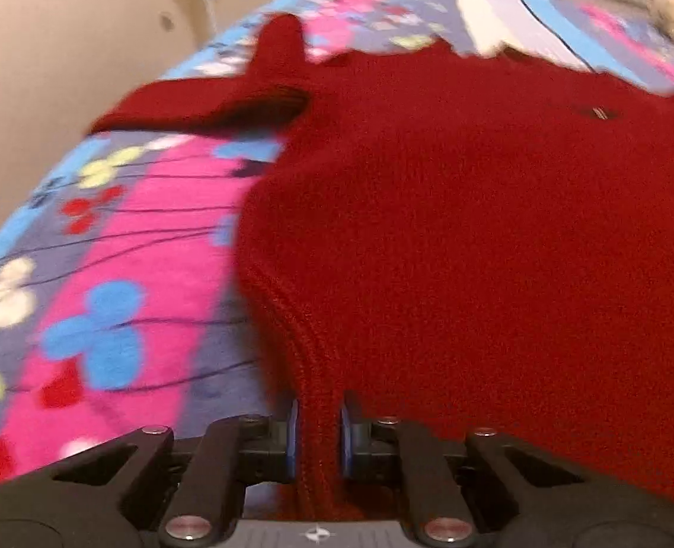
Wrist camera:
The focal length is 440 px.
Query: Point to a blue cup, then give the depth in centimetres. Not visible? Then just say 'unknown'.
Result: unknown
